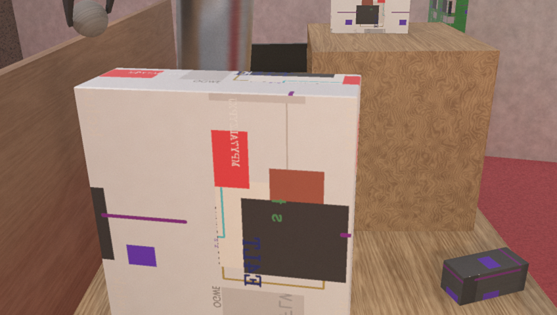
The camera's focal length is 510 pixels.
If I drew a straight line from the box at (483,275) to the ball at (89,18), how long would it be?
66.2 cm
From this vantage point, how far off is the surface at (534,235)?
253.0 cm
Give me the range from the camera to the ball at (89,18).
78.2 cm
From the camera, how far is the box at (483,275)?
61.6 cm
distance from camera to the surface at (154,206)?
36.3 cm
